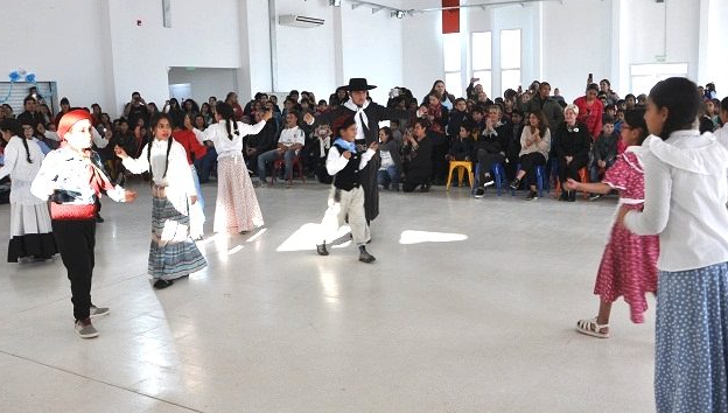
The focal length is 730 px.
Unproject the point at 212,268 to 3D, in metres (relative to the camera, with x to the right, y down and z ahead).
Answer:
(-1.22, 0.51, 5.89)

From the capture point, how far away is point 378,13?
19.4 meters

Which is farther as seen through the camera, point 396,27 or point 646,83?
point 396,27

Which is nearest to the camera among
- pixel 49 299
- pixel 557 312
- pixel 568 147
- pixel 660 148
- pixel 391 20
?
pixel 660 148

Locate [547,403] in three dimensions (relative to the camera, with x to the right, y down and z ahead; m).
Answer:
(0.80, 0.85, 3.12)

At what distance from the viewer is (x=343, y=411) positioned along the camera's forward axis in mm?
3134

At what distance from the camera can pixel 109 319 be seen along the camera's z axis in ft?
15.3

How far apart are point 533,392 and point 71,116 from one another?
2925 millimetres

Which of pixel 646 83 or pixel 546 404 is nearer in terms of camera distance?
pixel 546 404

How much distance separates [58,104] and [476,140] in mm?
7052

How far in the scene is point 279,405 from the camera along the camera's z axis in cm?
322

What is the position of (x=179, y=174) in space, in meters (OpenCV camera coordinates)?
(-1.34, -0.23, 5.32)

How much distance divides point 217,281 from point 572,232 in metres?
3.39

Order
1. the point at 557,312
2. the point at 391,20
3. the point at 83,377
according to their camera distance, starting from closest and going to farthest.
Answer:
the point at 83,377 < the point at 557,312 < the point at 391,20

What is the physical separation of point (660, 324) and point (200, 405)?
78.7 inches

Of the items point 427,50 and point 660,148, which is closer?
point 660,148

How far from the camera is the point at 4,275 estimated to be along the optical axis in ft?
19.6

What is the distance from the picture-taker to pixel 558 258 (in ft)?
19.1

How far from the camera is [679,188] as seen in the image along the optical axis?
7.52 ft

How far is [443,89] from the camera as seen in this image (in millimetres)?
11384

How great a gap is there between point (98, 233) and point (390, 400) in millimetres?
5357

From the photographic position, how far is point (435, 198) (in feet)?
30.6

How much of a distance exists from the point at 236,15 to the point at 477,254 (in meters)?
10.7
